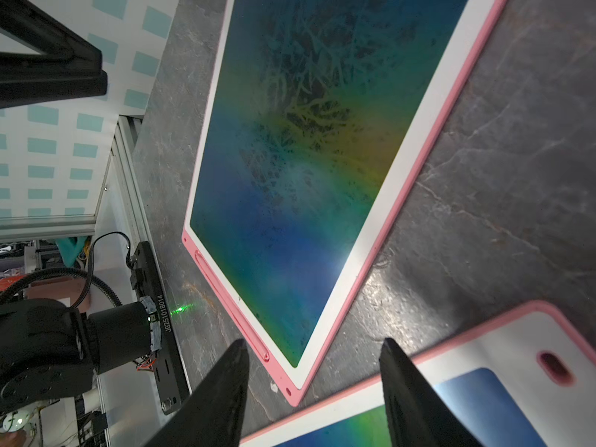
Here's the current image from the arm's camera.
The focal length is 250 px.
Prompt: For the tablet at pixel (337, 79), what's the left/right correction for the gripper? I need it in millimetres.
Response: 11 mm right to line up with the tablet at pixel (337, 79).

Prompt: Is the tablet at pixel (337, 79) still farther away than 220 mm along the line the tool tip is pointing? True or false?
Response: False.

